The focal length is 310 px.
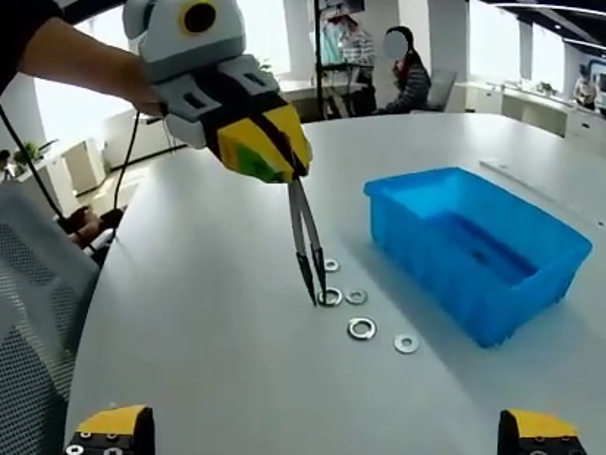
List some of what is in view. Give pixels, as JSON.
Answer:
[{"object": "tweezers", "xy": [300, 241]}]

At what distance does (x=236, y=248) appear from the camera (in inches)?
11.65

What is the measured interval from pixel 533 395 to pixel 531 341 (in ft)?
0.147

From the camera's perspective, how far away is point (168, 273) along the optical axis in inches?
10.74

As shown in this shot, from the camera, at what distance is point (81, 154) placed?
3193 millimetres

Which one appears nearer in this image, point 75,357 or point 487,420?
point 487,420

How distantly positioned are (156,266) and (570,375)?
0.359m

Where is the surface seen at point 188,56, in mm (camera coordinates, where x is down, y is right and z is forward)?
(-123, -81, 185)

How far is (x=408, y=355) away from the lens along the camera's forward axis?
0.546ft

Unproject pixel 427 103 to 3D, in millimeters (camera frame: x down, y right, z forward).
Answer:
(-950, 889, 2046)

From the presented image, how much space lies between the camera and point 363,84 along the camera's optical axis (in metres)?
2.270

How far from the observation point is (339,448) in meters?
0.122

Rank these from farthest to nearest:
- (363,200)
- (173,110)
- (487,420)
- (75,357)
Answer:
(363,200), (75,357), (173,110), (487,420)

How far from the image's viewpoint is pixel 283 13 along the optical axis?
353.0 centimetres

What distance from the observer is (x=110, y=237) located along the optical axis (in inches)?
27.24

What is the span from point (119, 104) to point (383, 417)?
4.729 meters

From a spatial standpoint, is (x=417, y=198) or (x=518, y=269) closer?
(x=518, y=269)

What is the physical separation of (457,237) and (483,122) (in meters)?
0.739
